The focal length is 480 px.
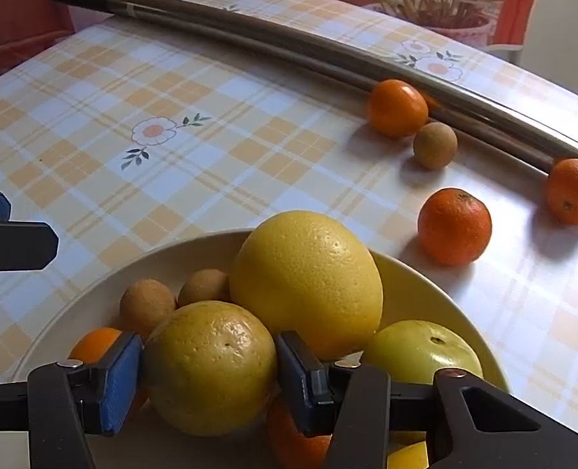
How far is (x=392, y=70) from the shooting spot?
0.31 m

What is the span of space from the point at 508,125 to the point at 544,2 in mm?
1038

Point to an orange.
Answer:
(96,345)

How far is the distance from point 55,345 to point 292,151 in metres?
0.18

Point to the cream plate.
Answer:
(76, 294)

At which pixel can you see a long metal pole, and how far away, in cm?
[297,43], 34.3 cm

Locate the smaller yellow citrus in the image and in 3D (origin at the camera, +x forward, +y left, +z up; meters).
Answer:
(210,370), at (0.120, 0.019, -0.035)

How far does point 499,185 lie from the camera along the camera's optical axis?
27.7 centimetres

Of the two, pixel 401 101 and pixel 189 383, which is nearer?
pixel 189 383

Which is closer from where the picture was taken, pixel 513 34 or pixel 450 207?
pixel 450 207

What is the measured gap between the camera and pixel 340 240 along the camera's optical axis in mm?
177

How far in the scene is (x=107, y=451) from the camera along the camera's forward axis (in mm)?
167

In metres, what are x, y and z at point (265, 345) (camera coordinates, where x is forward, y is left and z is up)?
(0.130, 0.006, -0.030)

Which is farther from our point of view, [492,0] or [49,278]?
[492,0]

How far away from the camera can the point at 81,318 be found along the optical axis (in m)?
0.19

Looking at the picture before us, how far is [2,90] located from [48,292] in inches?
9.33

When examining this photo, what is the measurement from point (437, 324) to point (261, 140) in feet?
0.55

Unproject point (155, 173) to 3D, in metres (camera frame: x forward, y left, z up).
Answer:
(0.281, 0.080, 0.037)

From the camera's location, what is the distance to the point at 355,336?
6.76 inches

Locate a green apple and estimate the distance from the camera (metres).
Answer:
(423,353), 0.156 metres

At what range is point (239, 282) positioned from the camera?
0.594ft

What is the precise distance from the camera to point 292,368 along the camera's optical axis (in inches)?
4.47

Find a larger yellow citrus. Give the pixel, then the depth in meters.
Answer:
[305,275], 0.169 meters
